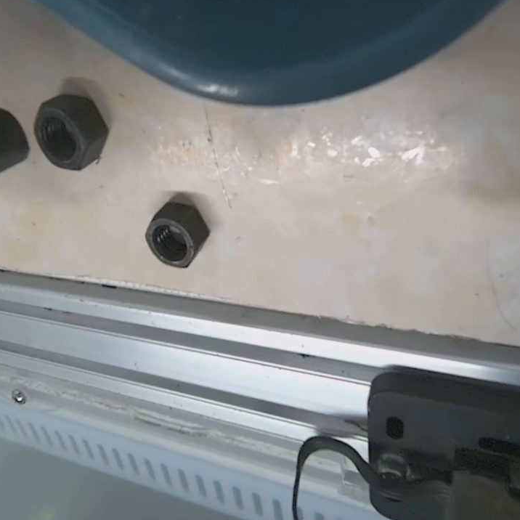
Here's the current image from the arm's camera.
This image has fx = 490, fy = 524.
Q: State which way the black nut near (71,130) must move sideways for it to be horizontally centred in the photo.
A: right
Q: Is the black nut narrower than 1 centimetre or not?
A: nope
